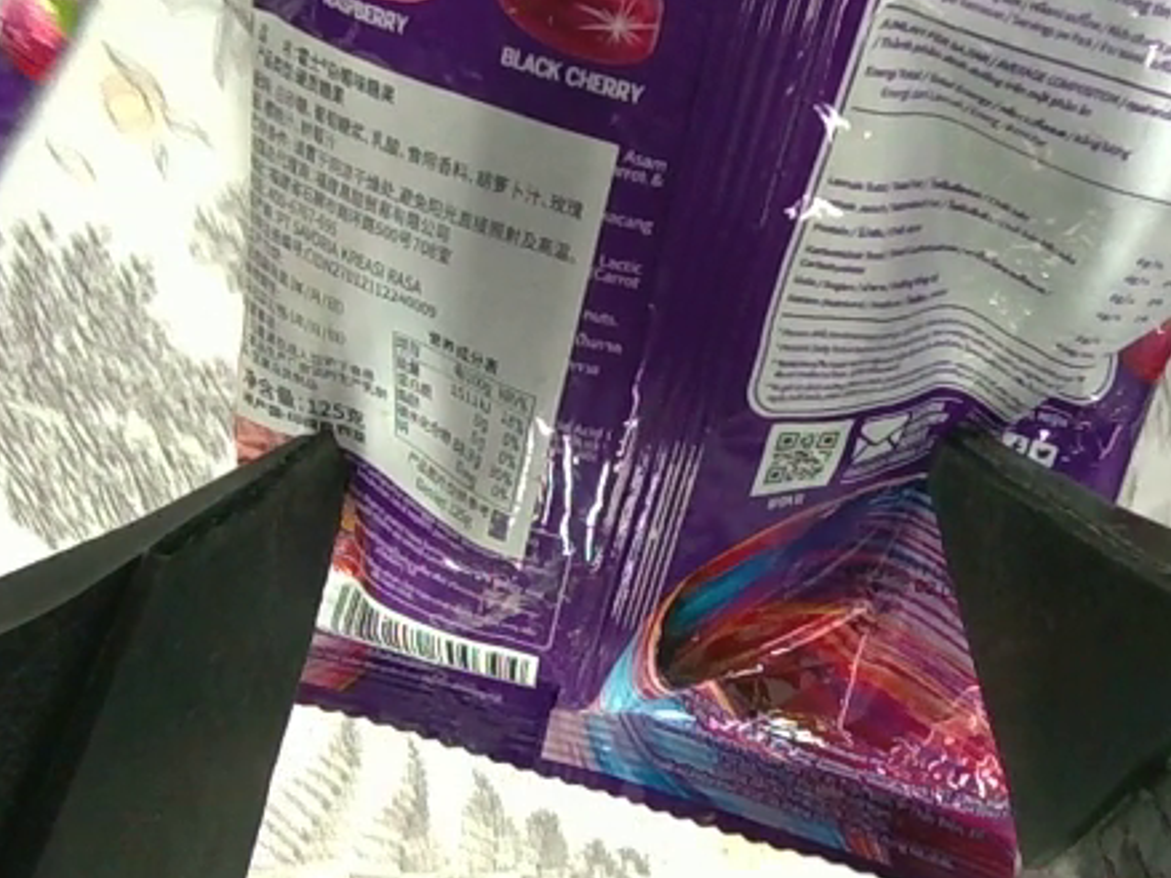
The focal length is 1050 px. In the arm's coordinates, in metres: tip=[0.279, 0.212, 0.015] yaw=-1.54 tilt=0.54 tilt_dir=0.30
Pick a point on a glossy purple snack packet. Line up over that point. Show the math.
Glossy purple snack packet: pixel (782, 76)
Going straight down, the gripper lands at: (636, 457)
Offset right in the image: about 0.020 m
Offset up in the image: about 0.055 m
Image right, in the arm's axes = (cos(yaw), sin(yaw)) = (cos(-1.54), sin(-1.54)) = (0.031, -1.000)
Image up, in the arm's axes = (-sin(yaw), cos(yaw)) = (1.000, 0.031)
Move = offset right * image right + offset up * image up = 0.020 * (0.031, -1.000) + 0.055 * (1.000, 0.031) = (0.056, -0.018) m
New position = tip + move = (0.279, 0.212) + (0.056, -0.018) = (0.335, 0.194) m
Length of the move = sqrt(0.056^2 + (-0.018)^2) = 0.059 m
Already lined up (within 0.02 m)? 0.059 >= 0.02, so no
